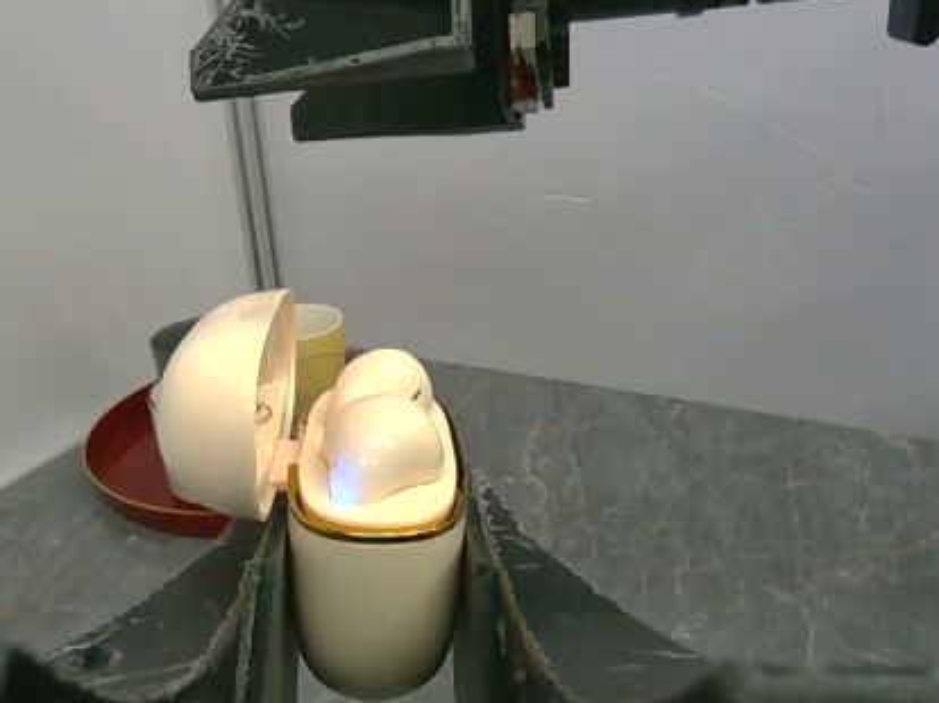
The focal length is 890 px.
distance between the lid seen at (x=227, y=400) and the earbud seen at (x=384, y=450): 2.2 cm
